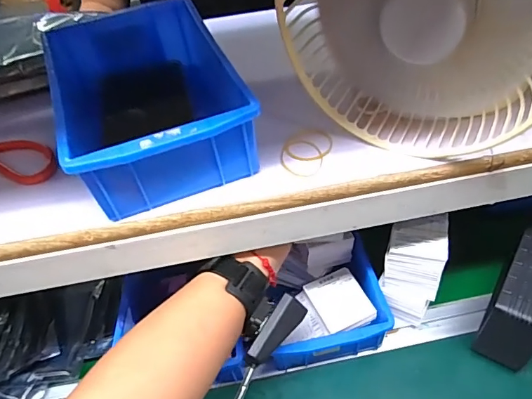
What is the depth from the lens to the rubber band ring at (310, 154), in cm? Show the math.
Edge pixels: (281, 152), (330, 152)
Physical span across the line of sight ≈ 4.1 cm
Apparent span = 330 - 281 = 49 px
Focal length ≈ 440 px
Depth = focal length · physical span / apparent span = 440 · 4.1 / 49 = 36.8 cm
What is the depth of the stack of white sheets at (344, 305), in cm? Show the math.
Edge pixels: (324, 276), (357, 327)
Physical span across the line of sight ≈ 6.8 cm
Apparent span = √((357 - 324)² + (327 - 276)²) = 61 px
Depth = focal length · physical span / apparent span = 440 · 6.8 / 61 = 49.0 cm
